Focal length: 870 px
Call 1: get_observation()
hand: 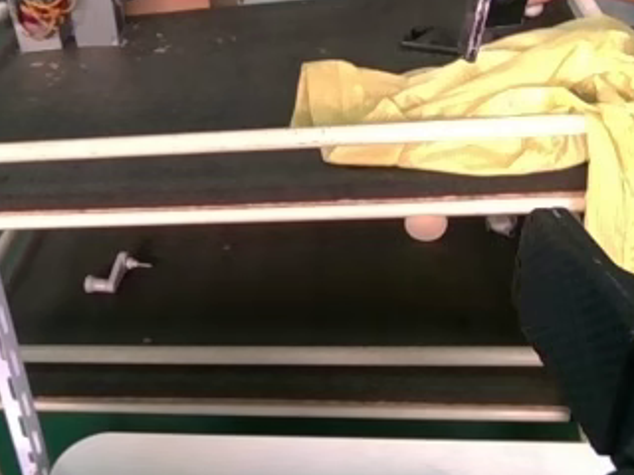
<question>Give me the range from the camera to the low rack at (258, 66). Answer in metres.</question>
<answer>1.51 meters</answer>
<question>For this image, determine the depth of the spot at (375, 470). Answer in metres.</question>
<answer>0.82 meters</answer>
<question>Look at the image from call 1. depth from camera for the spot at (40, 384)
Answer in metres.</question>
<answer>1.41 meters</answer>
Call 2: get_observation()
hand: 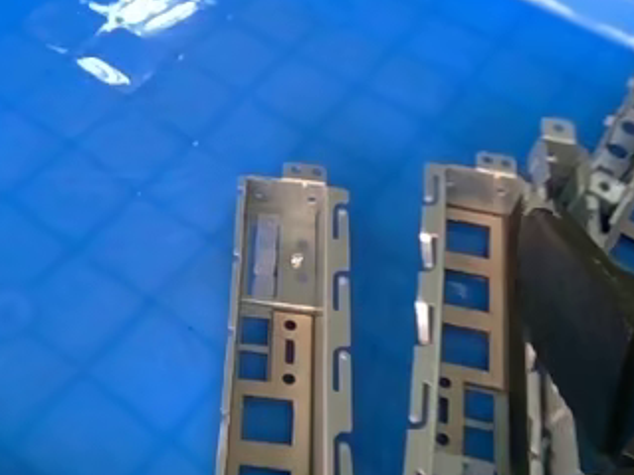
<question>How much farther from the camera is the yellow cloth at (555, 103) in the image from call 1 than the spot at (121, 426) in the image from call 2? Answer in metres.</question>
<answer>0.91 meters</answer>
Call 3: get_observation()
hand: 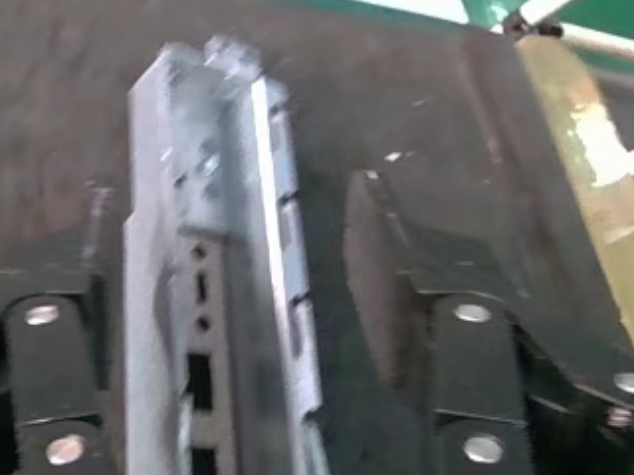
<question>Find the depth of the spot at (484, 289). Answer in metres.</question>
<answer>0.13 meters</answer>
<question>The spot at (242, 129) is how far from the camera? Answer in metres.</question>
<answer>0.21 meters</answer>
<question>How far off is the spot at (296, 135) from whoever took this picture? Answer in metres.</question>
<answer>0.24 meters</answer>
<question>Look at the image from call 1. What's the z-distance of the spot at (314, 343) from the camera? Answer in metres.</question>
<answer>1.47 meters</answer>
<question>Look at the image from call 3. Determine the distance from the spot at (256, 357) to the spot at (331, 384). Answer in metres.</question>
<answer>0.03 meters</answer>
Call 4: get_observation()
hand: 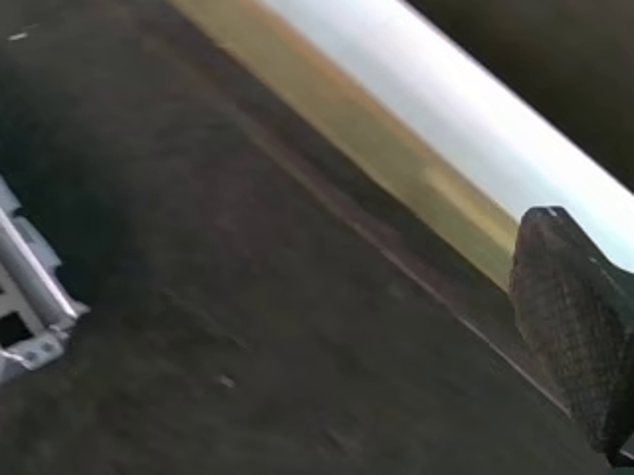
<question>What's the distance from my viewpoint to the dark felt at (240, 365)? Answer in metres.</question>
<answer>0.31 meters</answer>
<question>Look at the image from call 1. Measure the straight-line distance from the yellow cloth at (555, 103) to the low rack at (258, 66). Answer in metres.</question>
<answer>0.55 meters</answer>
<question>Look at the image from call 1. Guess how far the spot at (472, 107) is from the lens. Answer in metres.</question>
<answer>1.21 meters</answer>
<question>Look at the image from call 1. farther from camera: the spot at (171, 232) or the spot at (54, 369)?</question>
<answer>The spot at (171, 232)</answer>
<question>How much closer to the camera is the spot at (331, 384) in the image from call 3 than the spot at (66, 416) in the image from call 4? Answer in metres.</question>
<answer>0.05 meters</answer>
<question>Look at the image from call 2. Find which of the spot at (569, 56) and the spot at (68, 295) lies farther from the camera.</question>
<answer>The spot at (569, 56)</answer>
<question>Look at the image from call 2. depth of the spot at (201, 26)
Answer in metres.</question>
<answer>0.36 meters</answer>
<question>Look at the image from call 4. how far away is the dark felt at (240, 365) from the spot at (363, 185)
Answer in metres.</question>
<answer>0.12 meters</answer>
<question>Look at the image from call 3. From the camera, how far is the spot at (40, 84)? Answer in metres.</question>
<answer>0.20 meters</answer>
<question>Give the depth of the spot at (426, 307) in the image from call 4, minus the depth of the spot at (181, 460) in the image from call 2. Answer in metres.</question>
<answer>0.12 meters</answer>
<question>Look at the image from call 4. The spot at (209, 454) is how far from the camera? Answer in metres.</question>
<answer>0.29 meters</answer>
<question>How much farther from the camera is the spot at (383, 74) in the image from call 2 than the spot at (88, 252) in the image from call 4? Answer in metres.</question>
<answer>0.05 meters</answer>
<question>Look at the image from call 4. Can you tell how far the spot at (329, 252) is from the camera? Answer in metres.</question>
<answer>0.36 meters</answer>
